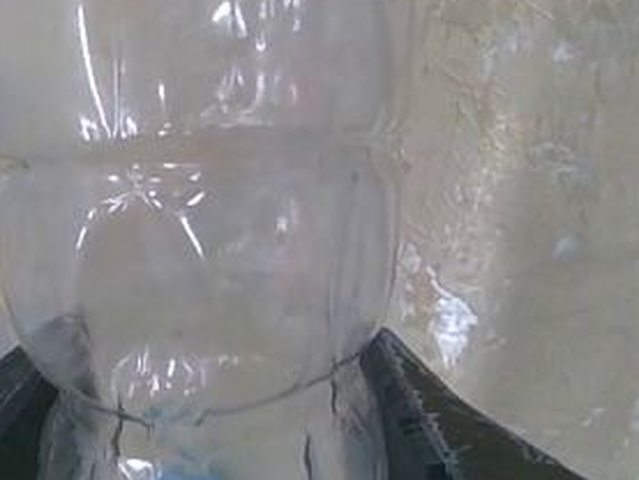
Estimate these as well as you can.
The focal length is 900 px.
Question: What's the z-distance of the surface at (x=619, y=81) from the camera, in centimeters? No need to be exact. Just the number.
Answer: 33

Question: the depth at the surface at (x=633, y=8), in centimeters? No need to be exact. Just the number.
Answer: 34

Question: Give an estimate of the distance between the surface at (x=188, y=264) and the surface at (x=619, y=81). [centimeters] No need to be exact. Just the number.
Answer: 28

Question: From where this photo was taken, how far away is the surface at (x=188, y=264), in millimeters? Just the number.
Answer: 88

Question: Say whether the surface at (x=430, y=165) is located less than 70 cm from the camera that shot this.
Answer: Yes

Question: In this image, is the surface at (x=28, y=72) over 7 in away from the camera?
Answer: No

